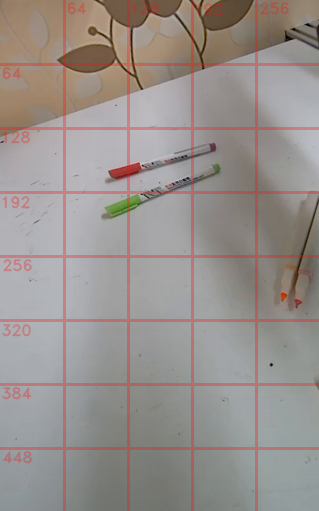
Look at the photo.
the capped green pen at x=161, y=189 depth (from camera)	16.0 in.
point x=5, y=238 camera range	17.7 in.
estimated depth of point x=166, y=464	9.8 in.
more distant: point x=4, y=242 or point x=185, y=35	Point x=185, y=35.
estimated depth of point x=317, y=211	12.2 in.
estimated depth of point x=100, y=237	15.6 in.
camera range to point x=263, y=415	9.7 in.
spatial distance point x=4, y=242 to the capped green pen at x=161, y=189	7.8 in.
